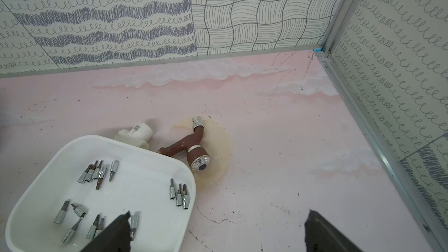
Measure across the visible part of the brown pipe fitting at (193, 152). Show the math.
True span ≈ 7.1 cm
Edges: (181, 139), (206, 166)
Apparent span = √((206 − 181)² + (166 − 139)²) = 37 px
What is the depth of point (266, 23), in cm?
50.4
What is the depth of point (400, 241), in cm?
27.6
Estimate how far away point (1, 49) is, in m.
0.490
